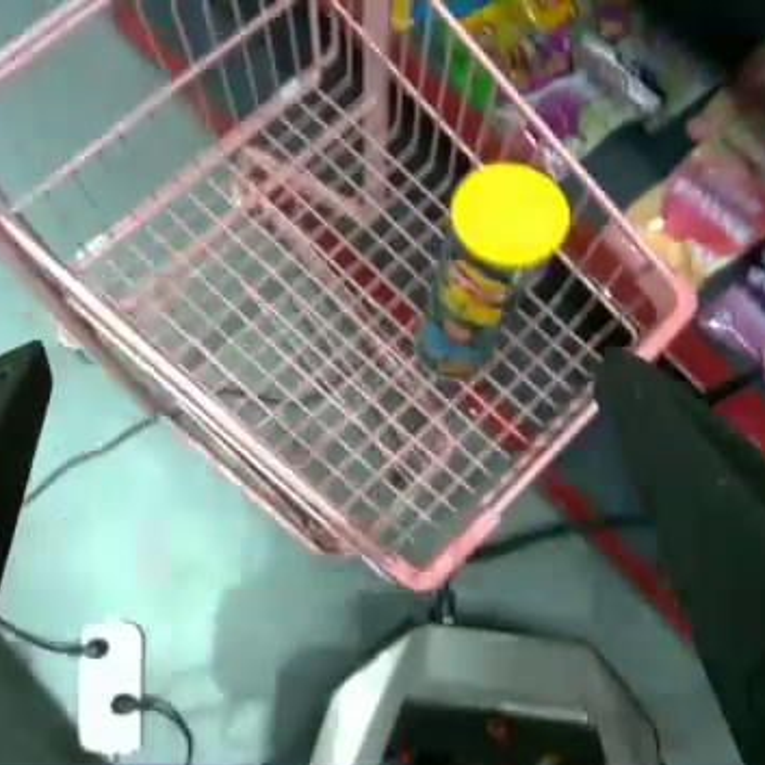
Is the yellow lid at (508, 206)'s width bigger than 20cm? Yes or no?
No

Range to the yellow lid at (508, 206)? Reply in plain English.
I'd say 42.8cm.

